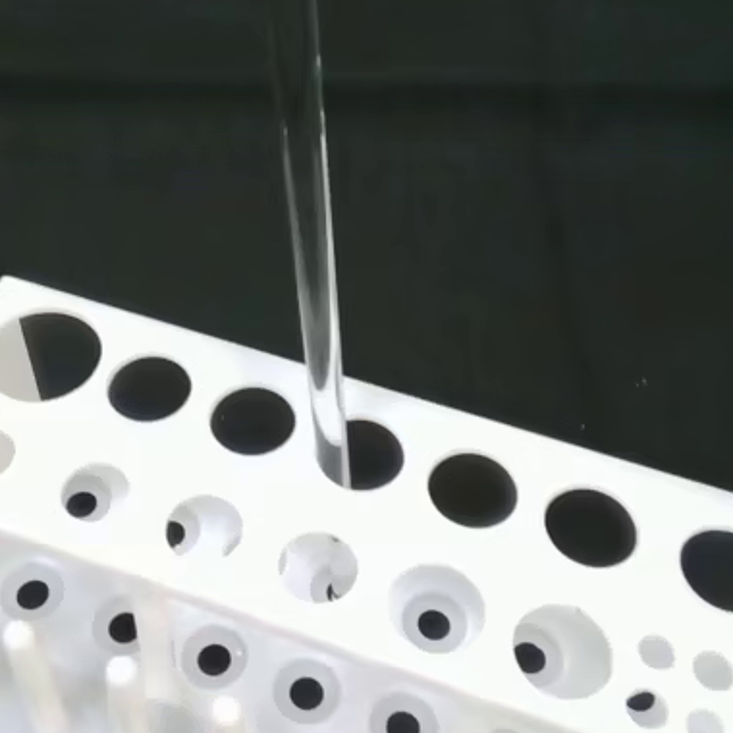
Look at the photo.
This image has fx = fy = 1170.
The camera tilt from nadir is 35°.
